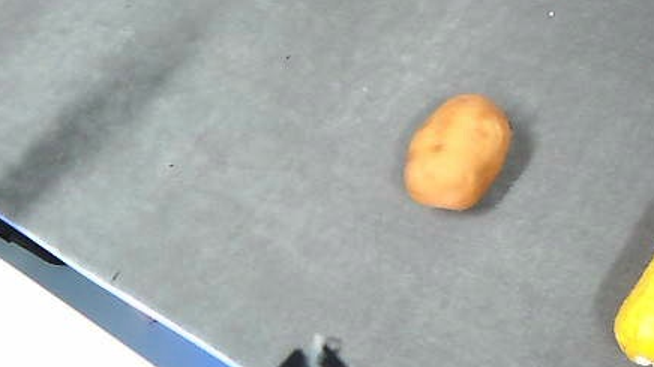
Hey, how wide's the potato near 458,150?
61 mm
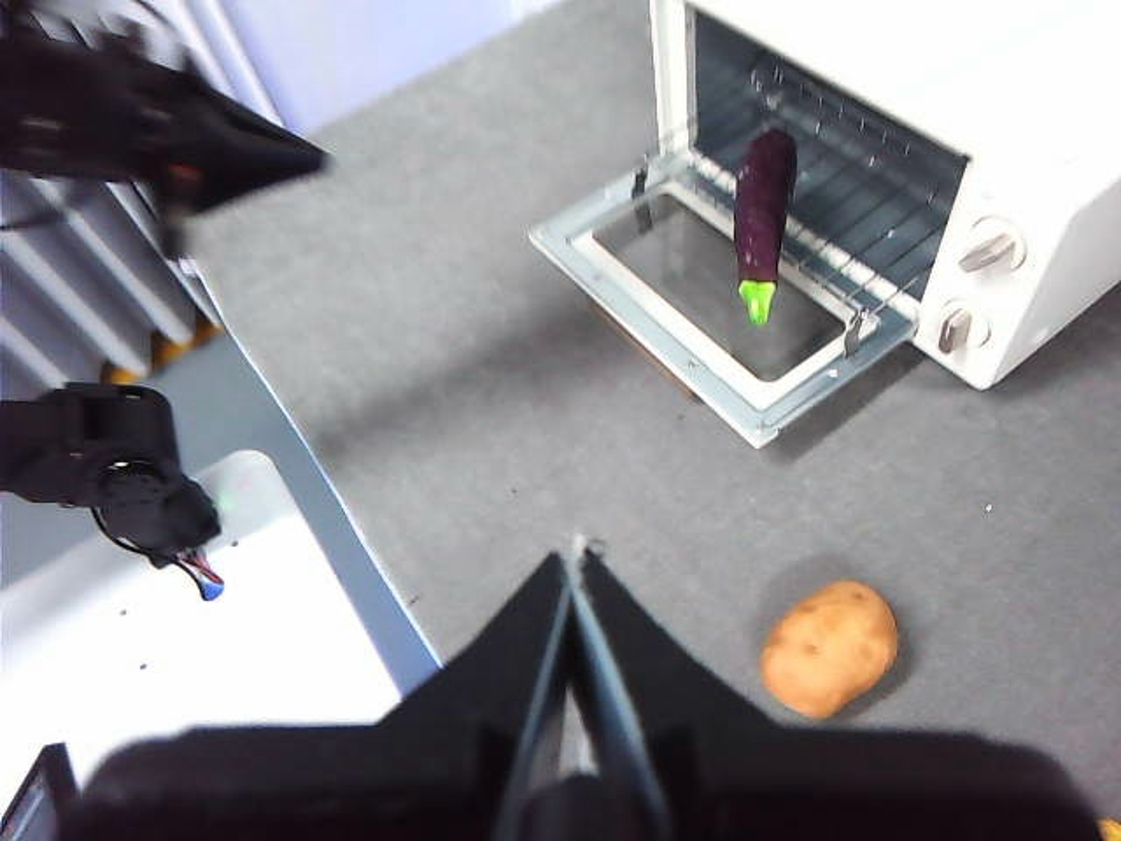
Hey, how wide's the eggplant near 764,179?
35 mm
